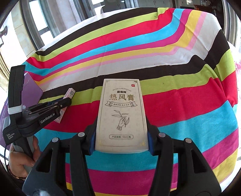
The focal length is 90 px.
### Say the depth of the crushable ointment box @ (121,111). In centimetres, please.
9.7 centimetres

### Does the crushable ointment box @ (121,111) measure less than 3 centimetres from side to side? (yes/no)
no

